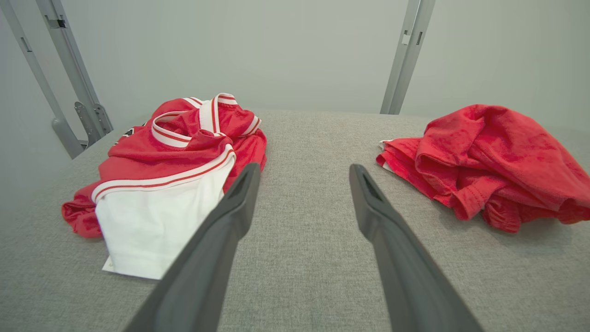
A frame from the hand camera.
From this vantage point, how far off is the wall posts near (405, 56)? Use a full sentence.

The distance from the camera to the wall posts near (405, 56) is 68.0 centimeters.

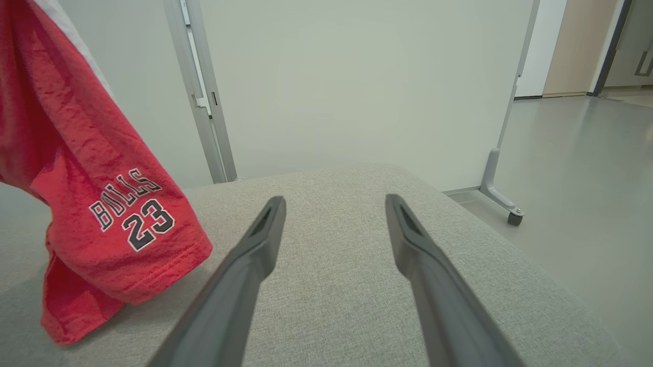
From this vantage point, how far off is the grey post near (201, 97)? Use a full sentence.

The distance from the camera to the grey post near (201, 97) is 68.4 centimeters.

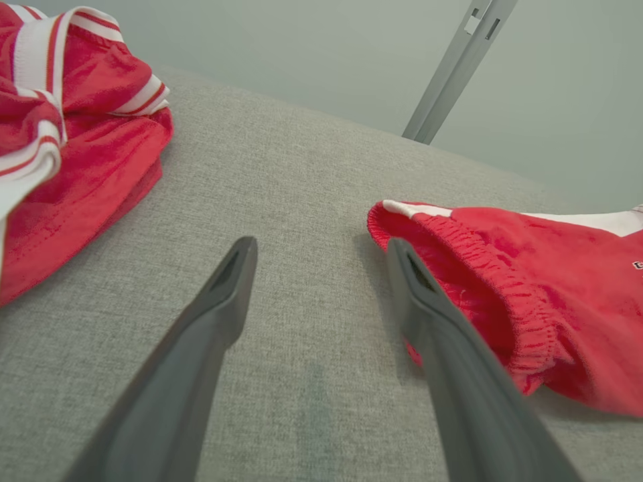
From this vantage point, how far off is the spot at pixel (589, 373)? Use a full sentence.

The distance from the camera to the spot at pixel (589, 373) is 16.0 centimeters.

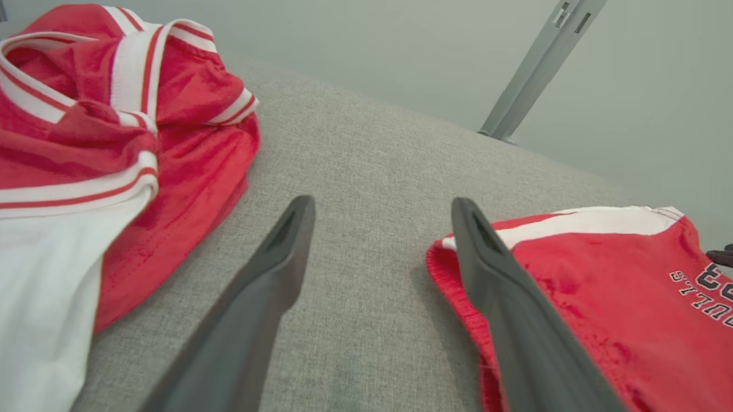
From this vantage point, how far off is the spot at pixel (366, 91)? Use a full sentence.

The distance from the camera to the spot at pixel (366, 91) is 67.2 centimeters.

